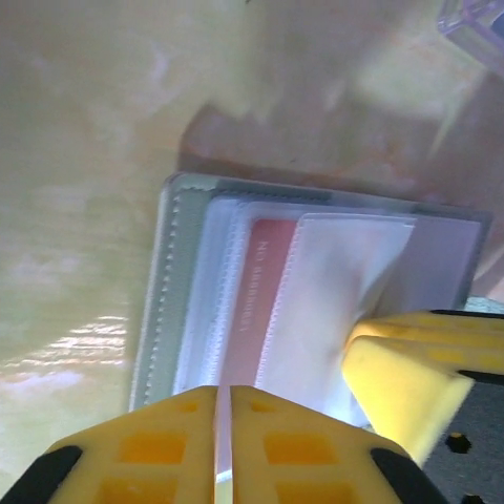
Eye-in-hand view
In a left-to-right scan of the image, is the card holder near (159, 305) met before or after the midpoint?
before
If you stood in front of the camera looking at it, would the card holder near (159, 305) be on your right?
yes
